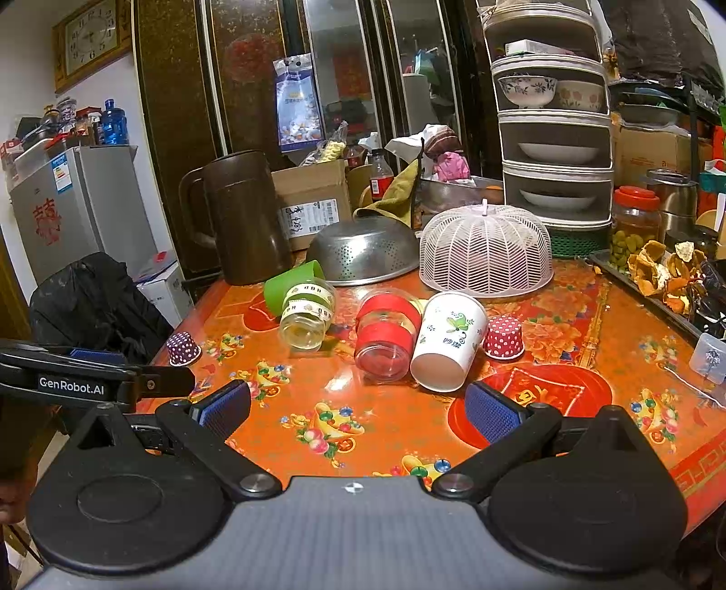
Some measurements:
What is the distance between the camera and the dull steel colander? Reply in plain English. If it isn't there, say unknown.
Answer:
The depth is 22.1 in.
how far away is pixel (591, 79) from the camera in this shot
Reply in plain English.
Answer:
Looks like 14.7 in.
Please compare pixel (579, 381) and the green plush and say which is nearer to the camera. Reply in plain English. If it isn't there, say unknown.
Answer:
unknown
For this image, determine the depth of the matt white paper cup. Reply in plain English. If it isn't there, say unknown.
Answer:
Close to 11.1 in.
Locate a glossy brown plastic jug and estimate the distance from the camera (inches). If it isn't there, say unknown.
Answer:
(245, 218), 23.7 in
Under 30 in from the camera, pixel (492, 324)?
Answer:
Yes
